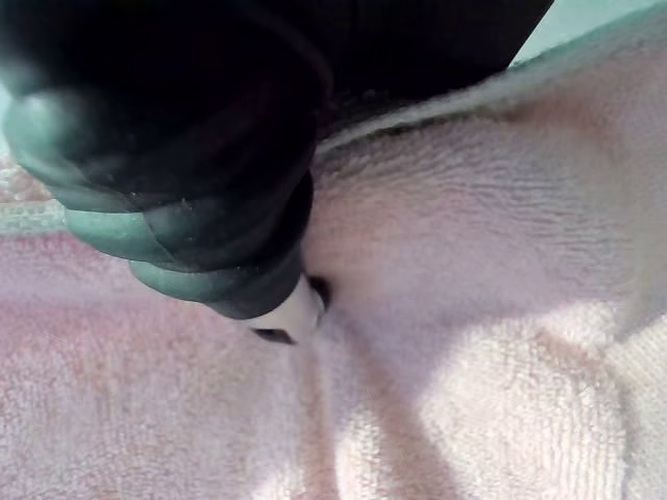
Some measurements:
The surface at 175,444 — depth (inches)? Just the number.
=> 3.8
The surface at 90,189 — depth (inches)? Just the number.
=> 1.9
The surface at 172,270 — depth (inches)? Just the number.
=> 2.5
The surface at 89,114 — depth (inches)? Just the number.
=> 1.5
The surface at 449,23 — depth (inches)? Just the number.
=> 2.9
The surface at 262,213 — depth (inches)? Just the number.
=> 2.4
